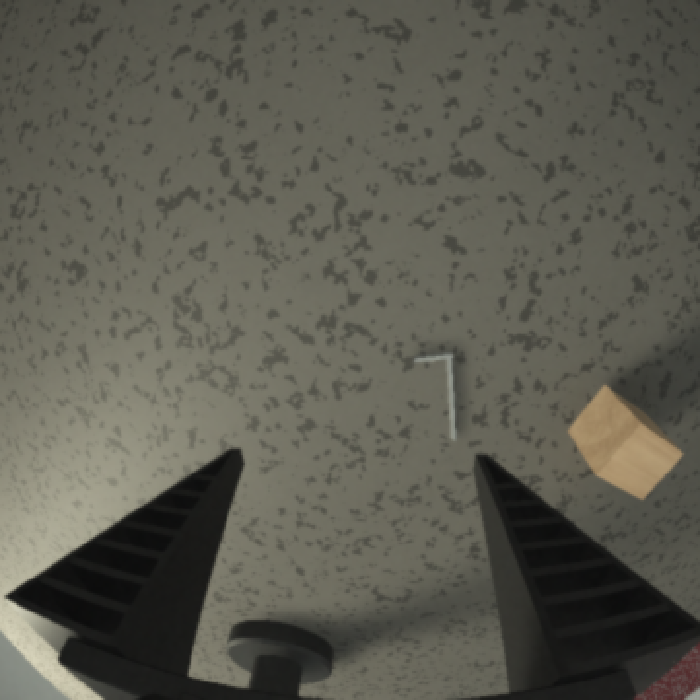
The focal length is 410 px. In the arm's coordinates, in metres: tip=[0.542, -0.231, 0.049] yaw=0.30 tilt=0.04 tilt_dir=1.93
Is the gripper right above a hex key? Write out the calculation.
Hex key: pixel (450, 385)
Going straight down, the gripper lands at: (369, 356)
Gap right in the image ~ 0.036 m
Gap up in the image ~ -0.012 m
Image right, in the arm's axes = (cos(yaw), sin(yaw)) = (cos(0.30), sin(0.30)) = (0.955, 0.296)
Image up, in the arm's axes = (-sin(yaw), cos(yaw)) = (-0.296, 0.955)
Move = gap right * image right + gap up * image up = 0.036 * (0.955, 0.296) + (-0.012) * (-0.296, 0.955) = (0.038, -0.001) m
Target = tip + move = (0.542, -0.231) + (0.038, -0.001) = (0.580, -0.232) m
Distance to move = sqrt(0.038**2 + (-0.001)**2) = 0.038 m
Lined up (within 0.02 m)? 0.038 >= 0.02, so no
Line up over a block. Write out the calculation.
Block: pixel (623, 444)
Going straight down, the gripper lands at: (369, 356)
Gap right in the image ~ 0.108 m
Gap up in the image ~ -0.024 m
Image right, in the arm's axes = (cos(yaw), sin(yaw)) = (cos(0.30), sin(0.30)) = (0.955, 0.296)
Image up, in the arm's axes = (-sin(yaw), cos(yaw)) = (-0.296, 0.955)
Move = gap right * image right + gap up * image up = 0.108 * (0.955, 0.296) + (-0.024) * (-0.296, 0.955) = (0.110, 0.009) m
Target = tip + move = (0.542, -0.231) + (0.110, 0.009) = (0.652, -0.222) m
Distance to move = sqrt(0.110**2 + 0.009**2) = 0.110 m
Lined up already (within 0.02 m)? 0.110 >= 0.02, so no
